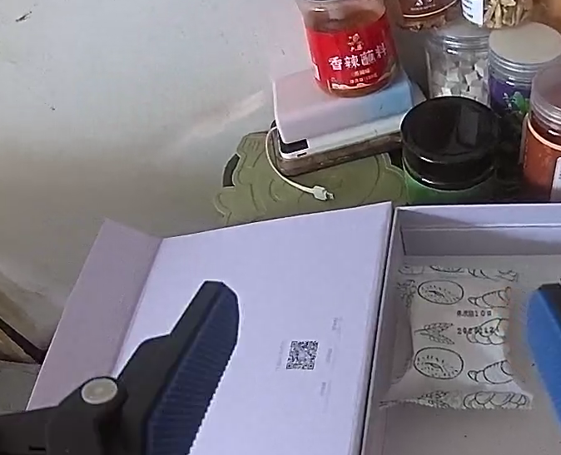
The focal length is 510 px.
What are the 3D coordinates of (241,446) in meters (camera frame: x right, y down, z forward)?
(-0.028, 0.131, 0.288)

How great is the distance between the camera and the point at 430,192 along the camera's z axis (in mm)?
356

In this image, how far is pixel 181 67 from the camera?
1.477ft

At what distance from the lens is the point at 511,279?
31.2 cm

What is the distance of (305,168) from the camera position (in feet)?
1.484

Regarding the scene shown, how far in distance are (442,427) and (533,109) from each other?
0.217 metres

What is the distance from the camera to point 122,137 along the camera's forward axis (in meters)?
0.507

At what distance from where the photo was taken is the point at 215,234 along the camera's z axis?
16.69 inches

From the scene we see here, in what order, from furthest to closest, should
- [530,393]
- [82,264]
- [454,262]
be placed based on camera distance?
[82,264], [454,262], [530,393]

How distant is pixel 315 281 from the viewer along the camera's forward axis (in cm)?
33.5

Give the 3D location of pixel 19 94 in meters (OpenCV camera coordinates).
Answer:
(-0.269, -0.120, 0.458)

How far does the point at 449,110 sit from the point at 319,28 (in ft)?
0.387

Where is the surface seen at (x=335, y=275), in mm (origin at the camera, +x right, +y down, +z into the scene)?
(35, 31, 328)

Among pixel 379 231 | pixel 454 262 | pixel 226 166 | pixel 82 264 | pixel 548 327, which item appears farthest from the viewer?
pixel 82 264

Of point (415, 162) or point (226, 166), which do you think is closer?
point (415, 162)

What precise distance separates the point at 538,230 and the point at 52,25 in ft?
1.442

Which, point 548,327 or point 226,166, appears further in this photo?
point 226,166

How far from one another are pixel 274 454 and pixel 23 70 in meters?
0.401

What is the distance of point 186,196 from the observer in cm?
57.5

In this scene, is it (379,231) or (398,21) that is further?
(398,21)

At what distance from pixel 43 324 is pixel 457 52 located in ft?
2.418

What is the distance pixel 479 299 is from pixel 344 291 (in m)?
0.084

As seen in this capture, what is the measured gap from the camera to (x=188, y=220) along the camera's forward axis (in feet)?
1.983
